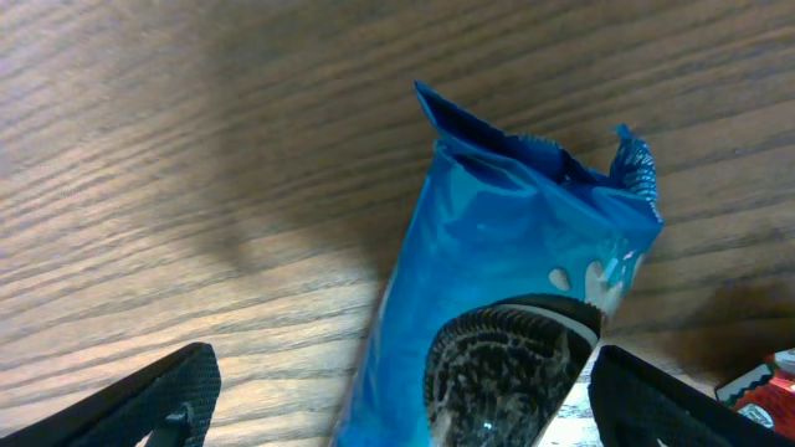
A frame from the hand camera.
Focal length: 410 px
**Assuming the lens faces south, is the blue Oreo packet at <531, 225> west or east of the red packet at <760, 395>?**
east

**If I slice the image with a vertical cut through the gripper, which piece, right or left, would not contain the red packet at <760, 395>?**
left

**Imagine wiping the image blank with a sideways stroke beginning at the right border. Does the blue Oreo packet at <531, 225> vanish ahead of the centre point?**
yes

